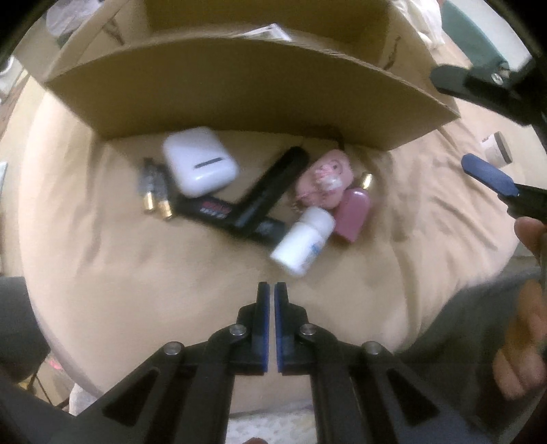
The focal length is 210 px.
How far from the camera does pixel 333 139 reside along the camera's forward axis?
0.551 feet

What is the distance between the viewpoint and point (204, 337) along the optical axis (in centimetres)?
13.6

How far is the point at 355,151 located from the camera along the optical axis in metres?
0.171

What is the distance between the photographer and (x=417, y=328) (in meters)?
0.167

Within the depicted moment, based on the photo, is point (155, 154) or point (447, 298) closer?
point (155, 154)

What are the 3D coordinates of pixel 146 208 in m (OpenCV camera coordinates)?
(-0.093, -0.017, 0.136)

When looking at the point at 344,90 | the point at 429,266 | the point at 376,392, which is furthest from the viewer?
the point at 429,266

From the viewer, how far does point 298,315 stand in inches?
3.59

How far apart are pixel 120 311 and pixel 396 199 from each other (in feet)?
0.845

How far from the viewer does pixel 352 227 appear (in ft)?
0.497

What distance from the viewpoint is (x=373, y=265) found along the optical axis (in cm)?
16.3

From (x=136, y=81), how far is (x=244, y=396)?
238mm

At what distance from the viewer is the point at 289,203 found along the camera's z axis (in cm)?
15.5

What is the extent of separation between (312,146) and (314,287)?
0.114 metres

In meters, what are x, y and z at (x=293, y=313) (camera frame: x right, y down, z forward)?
(0.010, 0.038, 0.093)

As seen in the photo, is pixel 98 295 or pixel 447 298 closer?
pixel 98 295
